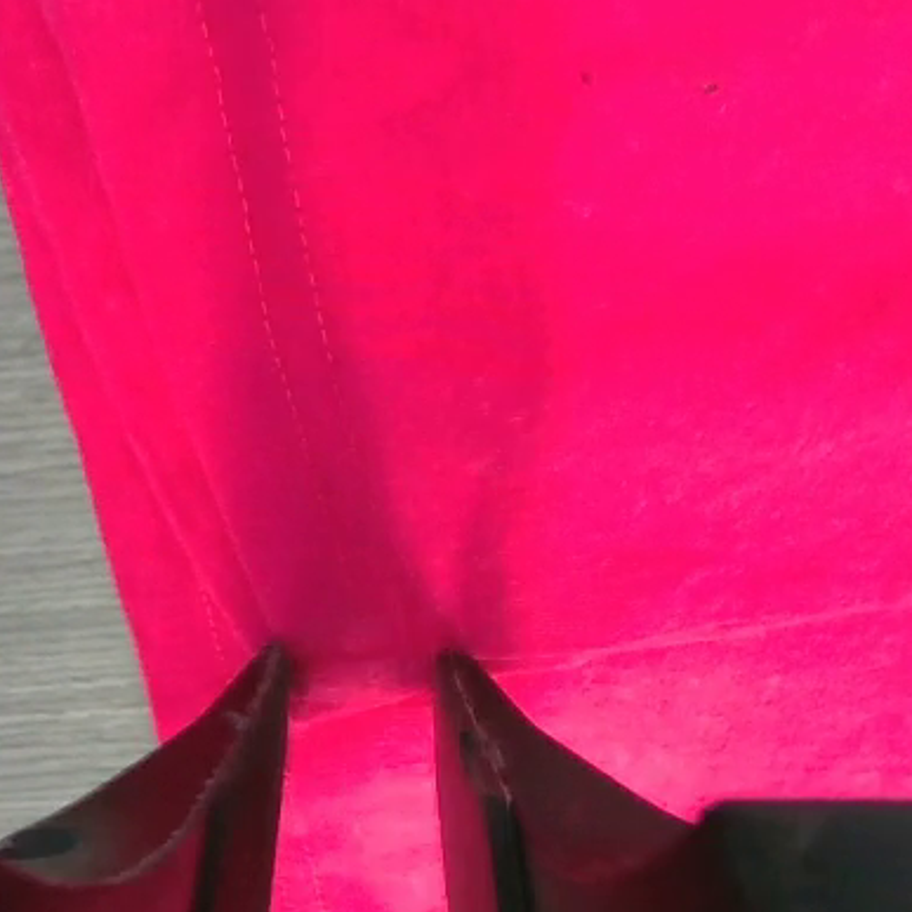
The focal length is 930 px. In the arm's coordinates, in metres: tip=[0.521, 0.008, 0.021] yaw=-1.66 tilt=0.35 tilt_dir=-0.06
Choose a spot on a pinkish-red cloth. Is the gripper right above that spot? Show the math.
Pinkish-red cloth: pixel (653, 347)
Where the gripper would land: (366, 650)
Offset right in the picture ≈ 0.040 m
Offset up in the picture ≈ 0.052 m
Picture right, in the arm's axes = (cos(yaw), sin(yaw)) = (cos(-1.66), sin(-1.66)) = (-0.089, -0.996)
Picture up, in the arm's axes = (-sin(yaw), cos(yaw)) = (0.996, -0.089)
Move = offset right × picture right + offset up × picture up = 0.040 × (-0.089, -0.996) + 0.052 × (0.996, -0.089) = (0.048, -0.044) m
Goal = tip + move = (0.521, 0.008) + (0.048, -0.044) = (0.569, -0.036) m
Length of the move = √(0.048² + (-0.044)²) = 0.065 m
Lined up (within 0.02 m)? 0.065 ≥ 0.02, so no
